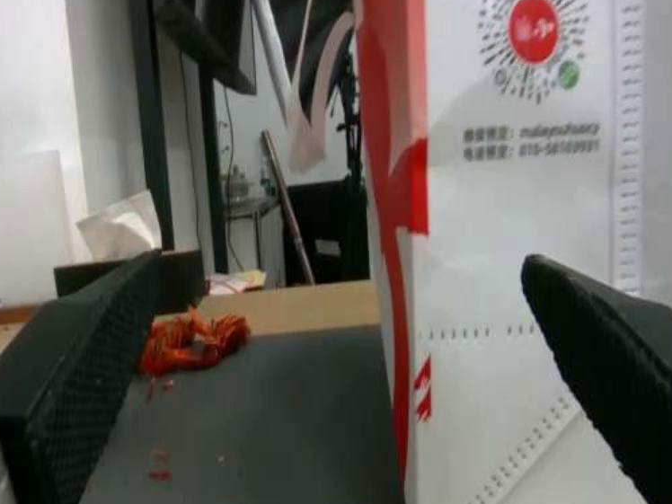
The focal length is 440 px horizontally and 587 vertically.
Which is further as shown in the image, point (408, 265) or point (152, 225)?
point (152, 225)

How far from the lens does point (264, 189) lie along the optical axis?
9.111ft

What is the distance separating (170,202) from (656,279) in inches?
36.89

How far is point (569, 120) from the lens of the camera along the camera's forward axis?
0.20 m

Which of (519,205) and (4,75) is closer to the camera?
(519,205)

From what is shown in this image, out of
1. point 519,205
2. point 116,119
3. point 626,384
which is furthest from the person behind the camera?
point 116,119

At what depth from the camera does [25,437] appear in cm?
7.0

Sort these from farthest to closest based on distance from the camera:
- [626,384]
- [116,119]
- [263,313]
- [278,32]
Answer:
[278,32] → [116,119] → [263,313] → [626,384]

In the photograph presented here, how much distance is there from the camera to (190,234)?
115.0 cm

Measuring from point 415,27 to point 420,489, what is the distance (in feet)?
0.53

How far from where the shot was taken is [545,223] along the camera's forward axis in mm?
201

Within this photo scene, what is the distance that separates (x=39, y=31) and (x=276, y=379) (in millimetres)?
694

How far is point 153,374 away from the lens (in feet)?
1.66

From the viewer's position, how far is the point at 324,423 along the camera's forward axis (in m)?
0.39

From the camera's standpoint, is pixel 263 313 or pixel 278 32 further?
pixel 278 32

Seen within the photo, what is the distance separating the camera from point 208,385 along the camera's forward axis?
1.559 feet

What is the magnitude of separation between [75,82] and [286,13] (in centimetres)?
66.5

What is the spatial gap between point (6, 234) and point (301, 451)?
74.7 centimetres

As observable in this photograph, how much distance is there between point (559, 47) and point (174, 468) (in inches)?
13.13

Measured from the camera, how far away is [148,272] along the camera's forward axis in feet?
0.38

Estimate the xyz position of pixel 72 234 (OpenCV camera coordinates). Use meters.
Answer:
(-0.504, -0.026, 0.790)

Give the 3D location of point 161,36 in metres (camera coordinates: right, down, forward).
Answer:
(-0.409, -0.378, 0.978)

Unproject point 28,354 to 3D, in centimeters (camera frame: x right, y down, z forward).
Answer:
(-6.0, 1.5, 8.0)
